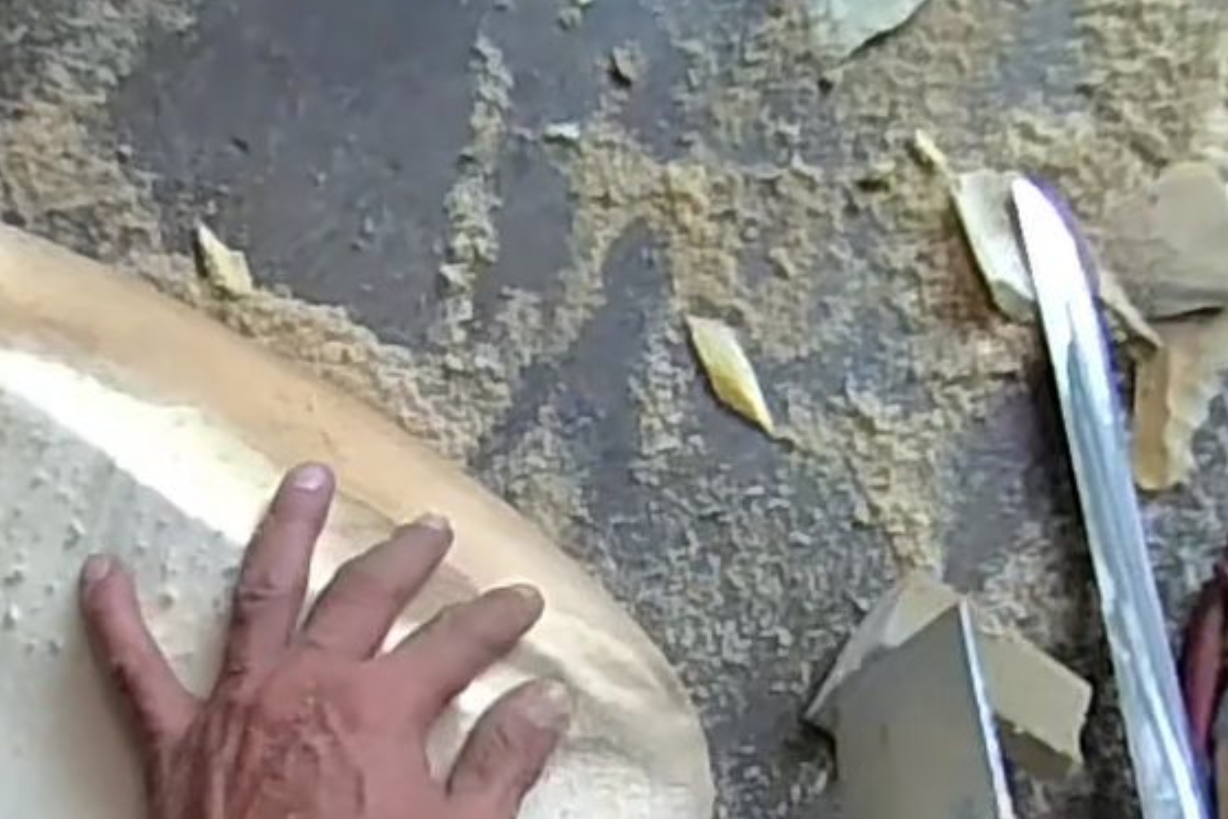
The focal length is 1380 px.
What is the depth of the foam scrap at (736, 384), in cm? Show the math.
Opposite edges: (708, 317), (768, 437)
Real size ≈ 5.6 cm
Size in the image = √((768 − 708)² + (437 − 317)²) = 134 px
Distance from the camera = focal length × real size / size in the image = 1380 × 5.6 / 134 = 57.7 cm
